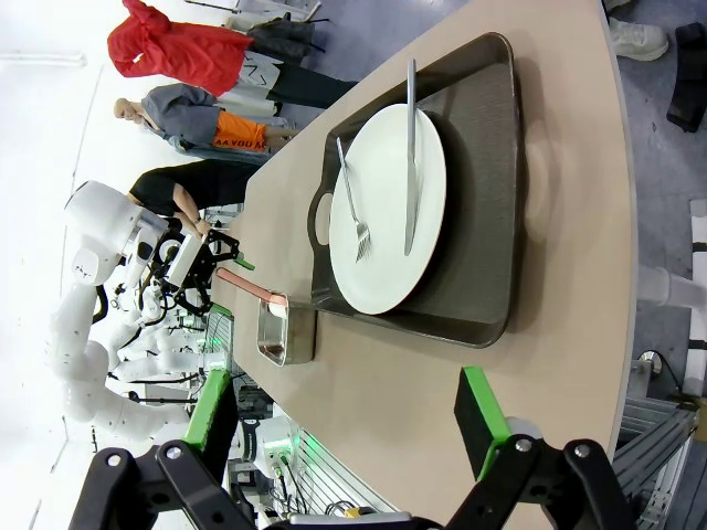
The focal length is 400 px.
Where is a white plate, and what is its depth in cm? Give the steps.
Pixel: (373, 284)
Edge pixels: (366, 313), (406, 115)
Size in the image = √((406 - 366)² + (313 - 115)²) = 202 px
Actual size ≈ 24.0 cm
Depth = focal length · actual size / size in the image = 400 · 24.0 / 202 = 47.5 cm
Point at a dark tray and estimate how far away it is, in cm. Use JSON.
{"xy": [460, 303], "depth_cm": 37.6}
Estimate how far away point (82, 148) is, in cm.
392.8
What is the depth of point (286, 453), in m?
1.06
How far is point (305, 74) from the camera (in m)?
2.17
